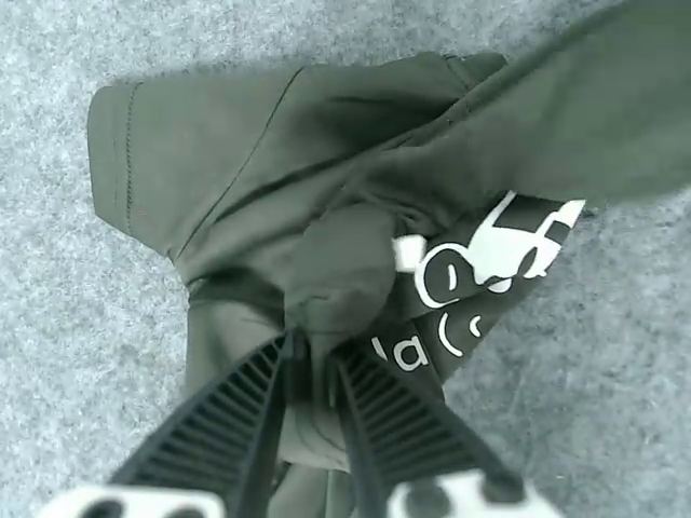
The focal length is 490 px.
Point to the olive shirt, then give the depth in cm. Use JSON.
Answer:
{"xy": [324, 193], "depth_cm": 19.9}

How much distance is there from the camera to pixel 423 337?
0.630 ft

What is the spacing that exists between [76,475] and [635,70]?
307 mm

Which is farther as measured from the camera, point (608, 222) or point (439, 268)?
point (608, 222)

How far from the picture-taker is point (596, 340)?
224 millimetres

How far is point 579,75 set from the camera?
163 millimetres

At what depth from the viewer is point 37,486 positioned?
10.15 inches

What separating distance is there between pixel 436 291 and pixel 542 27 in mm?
128

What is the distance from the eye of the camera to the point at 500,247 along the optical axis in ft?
0.583

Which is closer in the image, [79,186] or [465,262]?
[465,262]

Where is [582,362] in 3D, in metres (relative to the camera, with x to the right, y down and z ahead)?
(0.110, 0.047, 0.225)

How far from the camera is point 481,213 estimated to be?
7.21 inches

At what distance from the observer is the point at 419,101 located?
195 millimetres

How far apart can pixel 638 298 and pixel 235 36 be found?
0.716 feet

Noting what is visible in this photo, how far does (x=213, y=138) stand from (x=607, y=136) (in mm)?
149

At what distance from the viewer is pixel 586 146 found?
0.167m

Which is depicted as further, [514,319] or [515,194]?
[514,319]

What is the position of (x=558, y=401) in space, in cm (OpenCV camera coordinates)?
(10.0, 6.6, 22.8)
